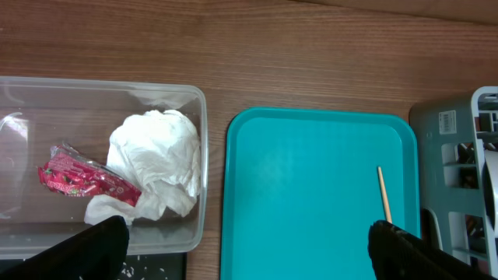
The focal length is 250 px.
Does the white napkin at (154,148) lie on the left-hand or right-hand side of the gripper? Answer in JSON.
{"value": "left"}
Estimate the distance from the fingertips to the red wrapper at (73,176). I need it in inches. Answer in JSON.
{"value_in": 12.7}
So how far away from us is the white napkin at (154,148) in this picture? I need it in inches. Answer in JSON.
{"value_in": 13.7}
